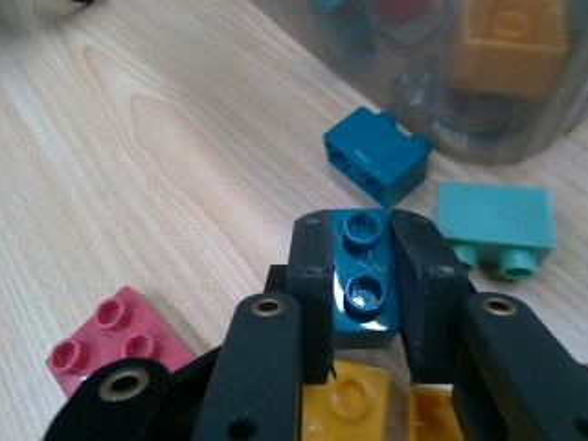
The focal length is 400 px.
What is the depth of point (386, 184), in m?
0.125
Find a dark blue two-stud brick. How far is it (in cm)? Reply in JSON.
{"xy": [362, 296], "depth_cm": 8.6}
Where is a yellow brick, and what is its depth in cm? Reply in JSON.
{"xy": [344, 407], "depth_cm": 8.7}
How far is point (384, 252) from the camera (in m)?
0.091
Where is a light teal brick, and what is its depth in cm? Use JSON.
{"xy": [495, 221], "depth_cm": 11.2}
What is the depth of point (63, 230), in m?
0.155
